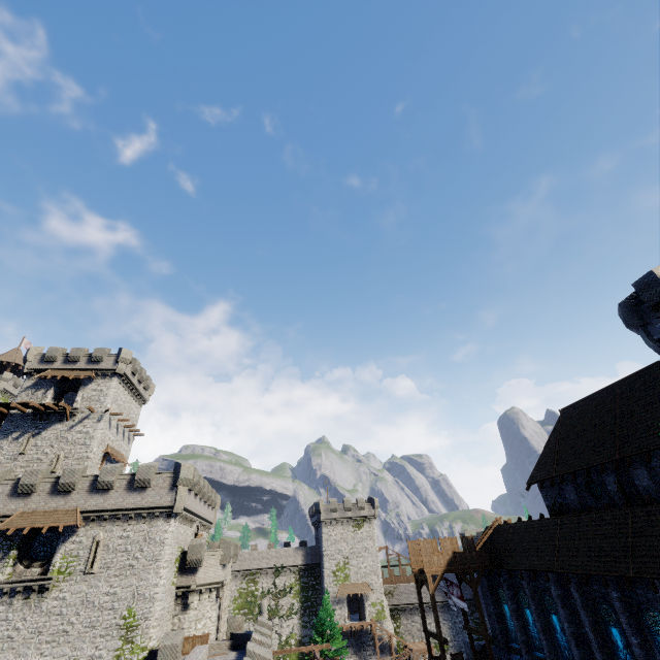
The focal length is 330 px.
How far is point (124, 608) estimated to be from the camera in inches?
986

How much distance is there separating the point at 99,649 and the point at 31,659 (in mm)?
4277

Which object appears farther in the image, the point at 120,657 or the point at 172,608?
the point at 172,608

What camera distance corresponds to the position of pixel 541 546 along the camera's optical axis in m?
25.2

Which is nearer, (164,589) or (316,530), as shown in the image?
(164,589)

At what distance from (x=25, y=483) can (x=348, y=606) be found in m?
49.3

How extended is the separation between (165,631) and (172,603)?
6.51 ft

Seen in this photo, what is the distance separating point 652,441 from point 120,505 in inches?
1549

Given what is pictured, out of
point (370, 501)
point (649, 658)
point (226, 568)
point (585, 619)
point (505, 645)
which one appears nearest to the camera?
point (649, 658)

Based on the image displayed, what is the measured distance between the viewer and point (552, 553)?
78.3ft

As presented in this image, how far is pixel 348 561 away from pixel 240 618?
32.6 meters

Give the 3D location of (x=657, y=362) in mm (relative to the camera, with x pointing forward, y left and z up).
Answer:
(22641, -22464, -2229)

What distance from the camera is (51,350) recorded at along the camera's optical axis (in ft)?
131

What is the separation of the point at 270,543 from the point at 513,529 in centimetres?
4715

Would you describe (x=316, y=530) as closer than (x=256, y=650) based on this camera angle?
No

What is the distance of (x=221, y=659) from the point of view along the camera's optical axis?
24547mm

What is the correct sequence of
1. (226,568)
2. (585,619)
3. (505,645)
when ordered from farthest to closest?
(226,568)
(505,645)
(585,619)

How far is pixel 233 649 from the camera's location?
27.0 m

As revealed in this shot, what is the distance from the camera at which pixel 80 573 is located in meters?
25.8

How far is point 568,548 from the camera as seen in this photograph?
22781mm

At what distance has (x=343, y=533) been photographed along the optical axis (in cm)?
5778

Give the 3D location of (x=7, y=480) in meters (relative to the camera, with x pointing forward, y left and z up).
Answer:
(28.19, 27.53, -12.82)

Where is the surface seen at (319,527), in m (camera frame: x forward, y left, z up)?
(58.56, 1.92, -35.05)
